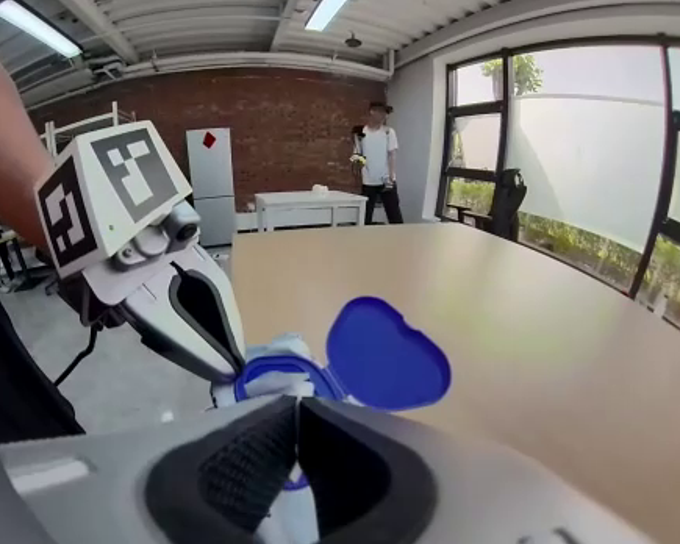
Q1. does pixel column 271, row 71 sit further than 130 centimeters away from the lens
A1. yes

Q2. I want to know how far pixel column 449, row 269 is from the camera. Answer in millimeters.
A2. Estimated at 586 millimeters.

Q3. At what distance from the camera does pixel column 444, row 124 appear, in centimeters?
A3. About 322.2 centimeters.

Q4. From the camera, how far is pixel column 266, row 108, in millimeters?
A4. It's roughly 3181 millimeters from the lens.

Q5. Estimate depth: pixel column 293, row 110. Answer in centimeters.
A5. I'd say 334.8 centimeters.

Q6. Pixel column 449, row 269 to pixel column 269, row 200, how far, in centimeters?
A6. Around 151.8 centimeters, point to point.

